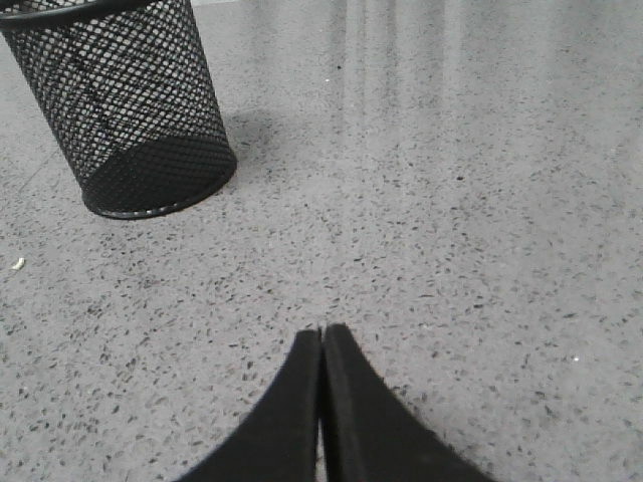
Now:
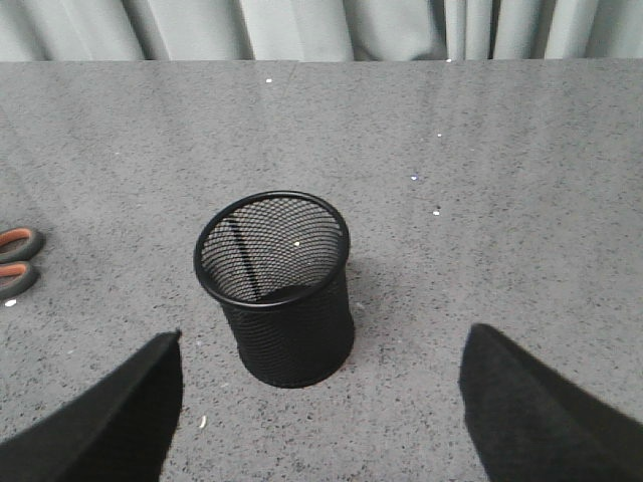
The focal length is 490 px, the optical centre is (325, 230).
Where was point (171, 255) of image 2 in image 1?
[15, 140]
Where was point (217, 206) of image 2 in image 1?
hidden
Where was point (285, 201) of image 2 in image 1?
out of view
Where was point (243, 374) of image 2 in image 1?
[86, 216]
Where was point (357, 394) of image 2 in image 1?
[235, 209]
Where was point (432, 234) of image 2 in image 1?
[332, 85]
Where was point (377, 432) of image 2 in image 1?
[259, 236]
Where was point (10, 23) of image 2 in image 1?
out of view
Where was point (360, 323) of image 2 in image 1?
[243, 156]
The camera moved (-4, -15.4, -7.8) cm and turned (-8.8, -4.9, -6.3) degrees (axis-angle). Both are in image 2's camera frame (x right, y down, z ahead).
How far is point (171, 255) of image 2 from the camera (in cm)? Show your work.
Same point in image 1: (15, 140)
Lens distortion: small
With the camera's turn undone = (15, 140) rotated by (8.8, 4.9, 6.3) degrees = (74, 34)
Disparity in y = 34 − 255 = -221 px
Pixels from centre = 34 − 230 = -196 px
Depth = (focal length × move down − pixels from centre × move ahead) ÷ disparity = (490 × (-15.4) − (-196) × (-7.8)) ÷ (-221) = (-7546 − 1528.8) ÷ (-221) = -9074.8 ÷ (-221) = 41.1 cm
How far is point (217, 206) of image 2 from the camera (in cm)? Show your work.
Same point in image 1: hidden, so can't triangulate
Depth ≈ 45.0 cm
